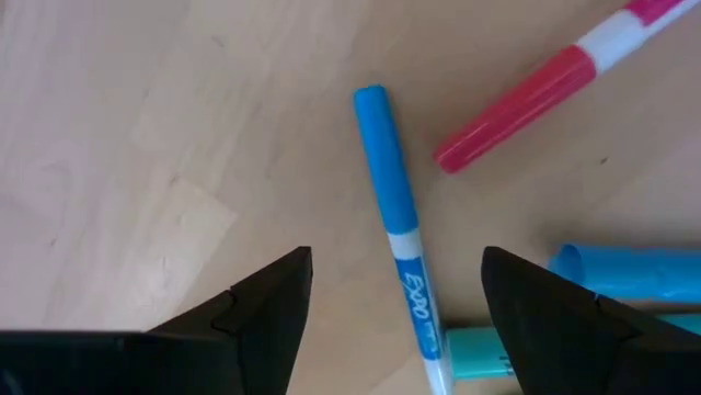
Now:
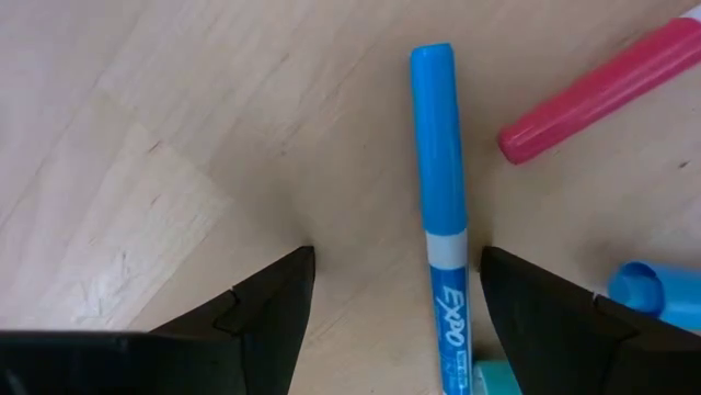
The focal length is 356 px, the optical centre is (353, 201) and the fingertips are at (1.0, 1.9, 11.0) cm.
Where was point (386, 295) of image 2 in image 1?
[366, 279]
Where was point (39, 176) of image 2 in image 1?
[96, 206]
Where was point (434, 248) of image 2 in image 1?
[394, 244]
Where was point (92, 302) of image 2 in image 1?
[146, 295]
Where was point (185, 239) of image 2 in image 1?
[205, 247]
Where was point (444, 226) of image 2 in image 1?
[399, 227]
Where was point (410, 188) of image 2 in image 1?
[373, 196]
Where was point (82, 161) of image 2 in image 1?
[124, 194]
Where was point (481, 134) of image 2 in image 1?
[423, 150]
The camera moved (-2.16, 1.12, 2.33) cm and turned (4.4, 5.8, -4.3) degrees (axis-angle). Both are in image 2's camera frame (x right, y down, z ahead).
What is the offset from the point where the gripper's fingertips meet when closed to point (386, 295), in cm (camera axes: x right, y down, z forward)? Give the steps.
In image 1: (366, 279)
Lens distortion: small
Corrected for the turn = (366, 279) rotated by (-4.4, -5.8, 4.3) degrees = (323, 308)
Disparity in x = 323 - 386 = -63 px
Pixels from centre = 323 - 353 = -30 px
Depth = (focal length * move right - pixels from centre * move ahead) / disparity = (356 * (-2.16) - (-30) * 2.33) / (-63) = (-768.96 - (-69.9)) / (-63) = -699.06 / (-63) = 11.1 cm
Right of the camera = (x - centre x) * depth / focal length = (386 - 353) * 11.1 / 356 = 1.0 cm
Down from the camera = (y - centre y) * depth / focal length = (295 - 201) * 11.1 / 356 = 2.9 cm
Offset = (right, down, depth) - fingertips = (1.0, 2.9, 11.1) - (1.0, 1.9, 11.0) = (0.0, 1.0, 0.1) cm
Between the fingers? maybe
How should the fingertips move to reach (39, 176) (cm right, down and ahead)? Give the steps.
In image 1: (96, 206)
Lens distortion: small
Corrected for the turn = (96, 206) rotated by (-4.4, -5.8, 4.3) degrees = (35, 213)
Disparity in y = 213 - 176 = 37 px
Pixels from centre = 213 - 201 = 12 px
Depth = (focal length * move down - pixels from centre * move ahead) / disparity = (356 * 1.12 - 12 * 2.33) / 37 = (398.72 - 27.96) / 37 = 370.76 / 37 = 10.0 cm
Right of the camera = (x - centre x) * depth / focal length = (39 - 353) * 10.0 / 356 = -8.8 cm
Down from the camera = (y - centre y) * depth / focal length = (176 - 201) * 10.0 / 356 = -0.7 cm
Offset = (right, down, depth) - fingertips = (-8.8, -0.7, 10.0) - (1.0, 1.9, 11.0) = (-9.8, -2.6, -1.0) cm
Between the fingers? no
